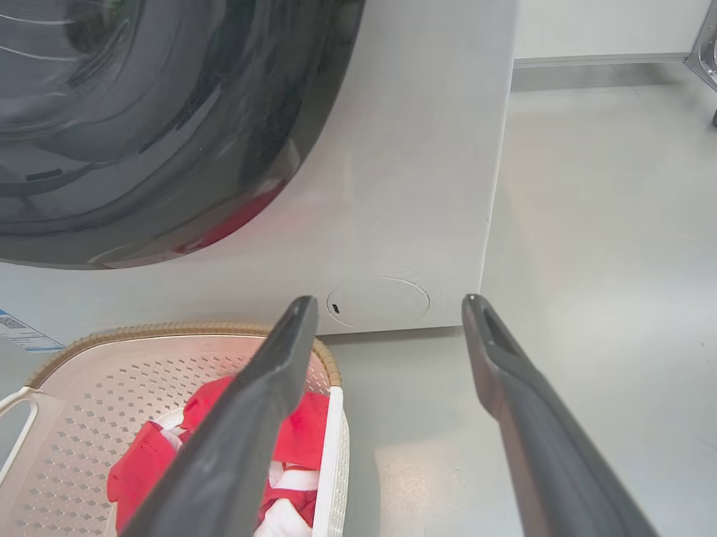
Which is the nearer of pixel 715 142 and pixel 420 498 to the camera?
pixel 420 498

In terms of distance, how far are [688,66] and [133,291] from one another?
44.35 inches

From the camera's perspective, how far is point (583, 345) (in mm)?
422

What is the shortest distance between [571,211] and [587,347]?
0.26 metres

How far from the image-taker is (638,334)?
41.6 centimetres

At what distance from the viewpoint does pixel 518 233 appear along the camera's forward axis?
1.873ft

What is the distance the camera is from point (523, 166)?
26.91 inches

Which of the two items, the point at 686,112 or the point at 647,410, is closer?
the point at 647,410

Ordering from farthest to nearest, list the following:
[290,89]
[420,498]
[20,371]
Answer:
1. [20,371]
2. [420,498]
3. [290,89]

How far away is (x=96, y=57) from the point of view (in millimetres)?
233

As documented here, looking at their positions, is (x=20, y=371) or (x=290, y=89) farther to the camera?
(x=20, y=371)

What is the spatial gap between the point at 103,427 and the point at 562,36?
1.00m

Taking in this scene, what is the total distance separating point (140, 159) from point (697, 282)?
2.100 ft

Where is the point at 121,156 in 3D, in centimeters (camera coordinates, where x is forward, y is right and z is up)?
(25.7, -15.1, 7.1)

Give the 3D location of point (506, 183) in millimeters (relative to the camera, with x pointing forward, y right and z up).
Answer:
(655, 270, 155)

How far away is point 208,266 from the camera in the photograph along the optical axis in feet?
1.21

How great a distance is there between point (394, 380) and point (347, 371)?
0.06m

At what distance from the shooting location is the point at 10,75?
24.3 cm

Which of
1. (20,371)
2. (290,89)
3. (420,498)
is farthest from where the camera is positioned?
(20,371)

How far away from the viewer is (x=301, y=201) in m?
0.31

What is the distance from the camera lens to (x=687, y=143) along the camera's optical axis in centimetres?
65.3

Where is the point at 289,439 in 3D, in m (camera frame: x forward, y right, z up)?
(0.309, -0.058, -0.145)

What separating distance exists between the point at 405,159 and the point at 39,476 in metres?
0.43
